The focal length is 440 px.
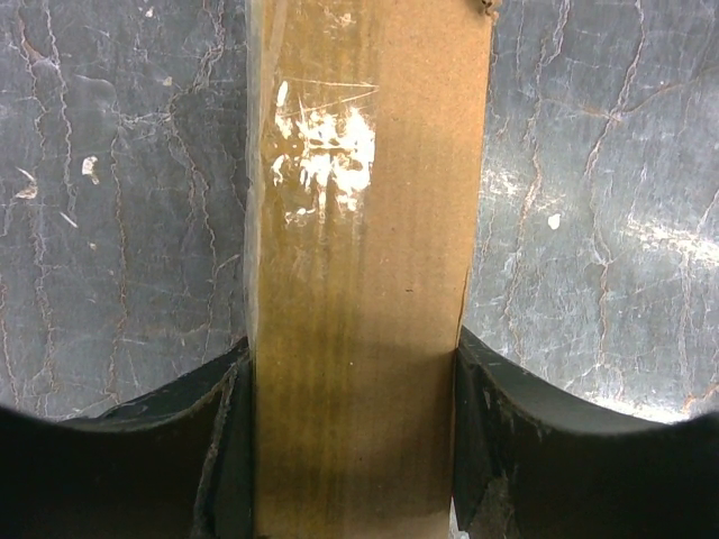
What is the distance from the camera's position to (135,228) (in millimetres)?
180

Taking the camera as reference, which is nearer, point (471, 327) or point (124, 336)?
point (124, 336)

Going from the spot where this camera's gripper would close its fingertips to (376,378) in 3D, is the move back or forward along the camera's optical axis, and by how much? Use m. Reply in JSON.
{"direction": "back", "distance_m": 0.043}

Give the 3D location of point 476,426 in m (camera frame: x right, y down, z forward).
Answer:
(0.024, 0.034, 0.096)

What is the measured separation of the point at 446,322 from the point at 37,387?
0.18m

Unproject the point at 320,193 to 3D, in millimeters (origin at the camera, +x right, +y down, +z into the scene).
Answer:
(-10, -17, 98)

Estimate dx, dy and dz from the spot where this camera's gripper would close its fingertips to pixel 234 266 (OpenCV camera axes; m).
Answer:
(-0.054, -0.021, 0.039)

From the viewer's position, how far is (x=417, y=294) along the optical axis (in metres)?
0.11

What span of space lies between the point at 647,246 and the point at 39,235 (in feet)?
0.90

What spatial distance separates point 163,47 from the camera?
0.17m

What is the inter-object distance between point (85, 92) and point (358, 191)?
139mm

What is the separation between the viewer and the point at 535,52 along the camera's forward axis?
19.5cm

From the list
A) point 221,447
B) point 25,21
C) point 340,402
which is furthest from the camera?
point 25,21

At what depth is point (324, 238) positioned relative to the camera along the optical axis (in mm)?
99

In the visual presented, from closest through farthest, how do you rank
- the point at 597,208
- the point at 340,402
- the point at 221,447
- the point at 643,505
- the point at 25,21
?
the point at 643,505 → the point at 221,447 → the point at 340,402 → the point at 25,21 → the point at 597,208

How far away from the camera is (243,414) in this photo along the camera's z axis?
98mm

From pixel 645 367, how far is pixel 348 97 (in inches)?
8.60

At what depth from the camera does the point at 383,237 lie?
4.00 inches

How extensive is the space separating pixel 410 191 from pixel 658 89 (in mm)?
179

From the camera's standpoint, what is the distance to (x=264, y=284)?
10.0cm

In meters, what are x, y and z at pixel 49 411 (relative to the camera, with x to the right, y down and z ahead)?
(-0.135, 0.060, 0.185)

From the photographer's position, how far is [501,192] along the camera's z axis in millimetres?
202

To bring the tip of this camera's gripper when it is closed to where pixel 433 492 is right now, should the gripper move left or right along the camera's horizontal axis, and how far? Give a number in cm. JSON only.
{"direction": "right", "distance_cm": 2.0}

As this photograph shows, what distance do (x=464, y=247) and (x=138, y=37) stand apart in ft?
0.51

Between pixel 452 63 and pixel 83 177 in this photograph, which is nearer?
pixel 452 63

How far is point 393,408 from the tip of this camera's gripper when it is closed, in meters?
0.04
